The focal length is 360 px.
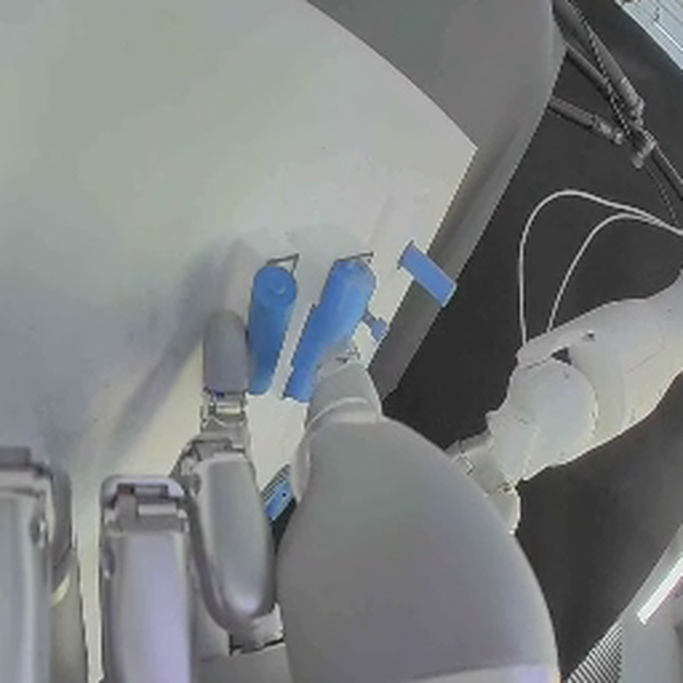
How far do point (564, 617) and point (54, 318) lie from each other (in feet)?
4.178

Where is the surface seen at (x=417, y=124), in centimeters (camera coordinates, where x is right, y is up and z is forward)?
(4.2, 9.4, 18.6)

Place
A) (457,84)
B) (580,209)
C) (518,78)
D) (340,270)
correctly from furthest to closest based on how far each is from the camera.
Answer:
1. (580,209)
2. (518,78)
3. (457,84)
4. (340,270)

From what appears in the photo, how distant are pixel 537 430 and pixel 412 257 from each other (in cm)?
20.0

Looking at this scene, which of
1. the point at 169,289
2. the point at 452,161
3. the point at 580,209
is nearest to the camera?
the point at 169,289

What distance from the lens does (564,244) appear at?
65.7 centimetres

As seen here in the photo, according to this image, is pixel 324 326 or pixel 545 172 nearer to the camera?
pixel 324 326

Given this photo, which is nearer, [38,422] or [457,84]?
[38,422]

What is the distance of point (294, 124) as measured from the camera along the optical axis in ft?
0.368

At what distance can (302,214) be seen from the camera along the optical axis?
5.54 inches

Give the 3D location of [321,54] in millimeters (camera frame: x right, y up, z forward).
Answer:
(-4, 74, 106)

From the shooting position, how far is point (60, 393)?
0.080 m

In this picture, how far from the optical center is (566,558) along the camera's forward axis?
84.6cm

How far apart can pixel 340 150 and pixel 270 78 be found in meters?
0.050

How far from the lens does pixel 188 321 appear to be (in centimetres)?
11.5

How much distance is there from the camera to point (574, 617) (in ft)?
2.789

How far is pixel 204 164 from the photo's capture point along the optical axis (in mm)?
90

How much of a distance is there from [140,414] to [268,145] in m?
0.085

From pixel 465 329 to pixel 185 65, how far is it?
0.762 metres

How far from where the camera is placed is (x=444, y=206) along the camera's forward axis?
1.012ft

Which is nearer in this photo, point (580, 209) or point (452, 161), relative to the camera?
point (452, 161)

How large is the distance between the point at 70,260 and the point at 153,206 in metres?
0.023

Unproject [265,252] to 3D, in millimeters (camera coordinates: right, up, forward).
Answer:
(-27, 27, 132)
